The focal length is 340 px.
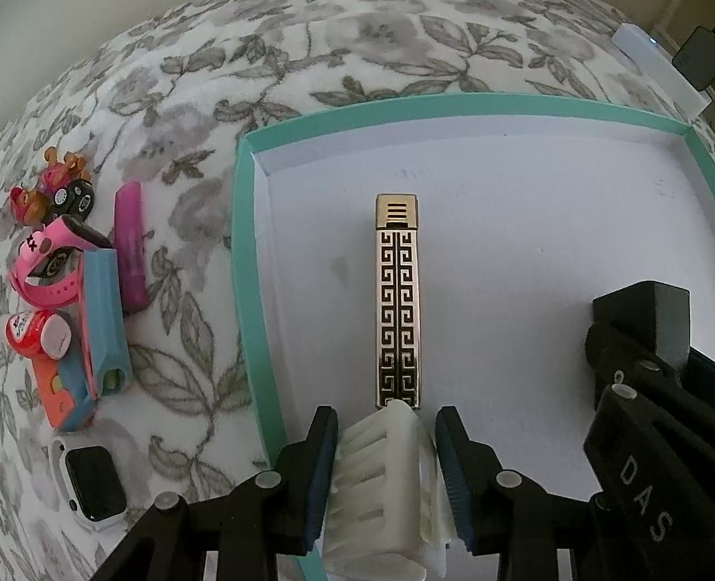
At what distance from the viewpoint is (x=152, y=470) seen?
0.407 ft

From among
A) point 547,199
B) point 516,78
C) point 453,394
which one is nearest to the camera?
point 453,394

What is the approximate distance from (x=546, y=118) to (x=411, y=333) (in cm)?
13.9

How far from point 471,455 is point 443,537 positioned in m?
0.029

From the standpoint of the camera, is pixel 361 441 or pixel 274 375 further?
pixel 274 375

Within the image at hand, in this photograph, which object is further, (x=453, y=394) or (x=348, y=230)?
(x=348, y=230)

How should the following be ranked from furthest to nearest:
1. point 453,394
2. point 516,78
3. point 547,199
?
point 516,78
point 547,199
point 453,394

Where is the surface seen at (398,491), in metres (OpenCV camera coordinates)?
(0.010, 0.052, 0.076)

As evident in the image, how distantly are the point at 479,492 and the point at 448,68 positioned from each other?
222 mm

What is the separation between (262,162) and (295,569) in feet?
0.603

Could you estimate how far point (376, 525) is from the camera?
6.9cm

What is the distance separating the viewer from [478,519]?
5.8 centimetres

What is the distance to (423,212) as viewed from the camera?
0.474ft

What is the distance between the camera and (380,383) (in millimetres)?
107

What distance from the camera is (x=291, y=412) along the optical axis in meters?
0.125

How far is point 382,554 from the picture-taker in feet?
0.208

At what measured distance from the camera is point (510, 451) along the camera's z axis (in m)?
0.113

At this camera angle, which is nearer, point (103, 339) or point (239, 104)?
point (103, 339)

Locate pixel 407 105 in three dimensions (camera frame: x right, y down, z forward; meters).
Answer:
(0.020, -0.083, 0.134)

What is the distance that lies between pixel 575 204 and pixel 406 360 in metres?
0.120

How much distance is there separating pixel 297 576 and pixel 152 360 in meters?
0.119

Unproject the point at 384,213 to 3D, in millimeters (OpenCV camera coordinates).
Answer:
(10, -29, 123)

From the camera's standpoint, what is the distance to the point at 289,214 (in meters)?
0.150
